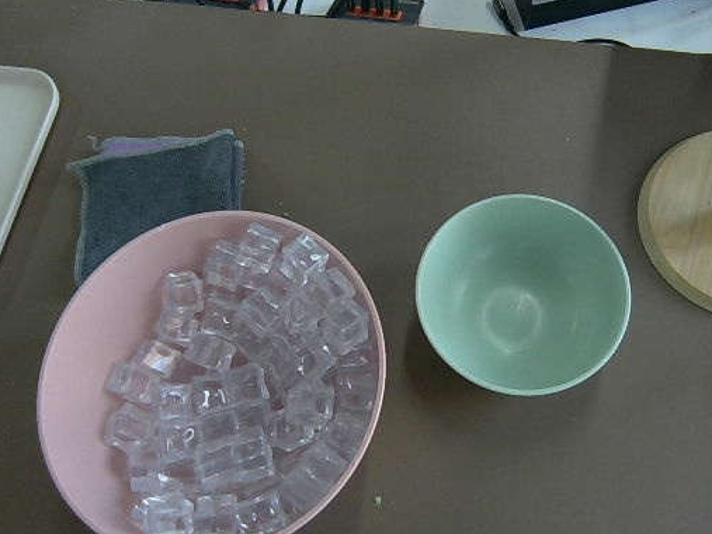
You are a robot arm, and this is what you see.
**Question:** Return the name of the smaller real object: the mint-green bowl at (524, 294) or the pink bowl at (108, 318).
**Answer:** the mint-green bowl

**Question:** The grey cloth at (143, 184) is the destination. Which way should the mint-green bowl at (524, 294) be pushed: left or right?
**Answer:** left

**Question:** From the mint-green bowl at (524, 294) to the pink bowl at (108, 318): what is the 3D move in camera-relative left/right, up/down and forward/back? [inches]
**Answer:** left 10.6 in, then down 0.5 in, then back 1.9 in

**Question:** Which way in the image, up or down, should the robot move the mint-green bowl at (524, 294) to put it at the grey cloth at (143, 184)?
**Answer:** up

